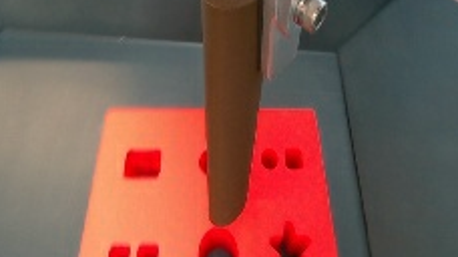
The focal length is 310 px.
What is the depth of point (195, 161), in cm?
31.7
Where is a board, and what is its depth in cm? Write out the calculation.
Pixel: (169, 221)
Edge pixels: (85, 230), (332, 230)
Size in pixels = 332 - 85 = 247 px
Actual size ≈ 22.6 cm
Distance = focal length * actual size / size in pixels = 310 * 22.6 / 247 = 28.4 cm
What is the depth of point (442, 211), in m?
0.292
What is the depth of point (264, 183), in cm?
31.0
